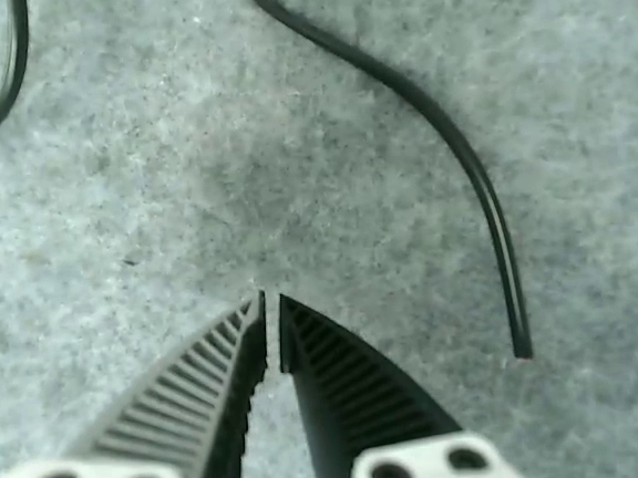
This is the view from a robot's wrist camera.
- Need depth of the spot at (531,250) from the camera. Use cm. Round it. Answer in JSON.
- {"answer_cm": 13}
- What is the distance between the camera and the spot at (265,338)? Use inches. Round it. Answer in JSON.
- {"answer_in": 5}
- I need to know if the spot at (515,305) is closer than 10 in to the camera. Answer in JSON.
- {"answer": true}
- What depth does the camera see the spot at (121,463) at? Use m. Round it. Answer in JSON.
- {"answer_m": 0.07}
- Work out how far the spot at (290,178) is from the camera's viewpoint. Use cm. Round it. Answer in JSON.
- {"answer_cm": 13}
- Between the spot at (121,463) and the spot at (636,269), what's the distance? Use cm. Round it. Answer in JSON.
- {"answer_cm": 13}
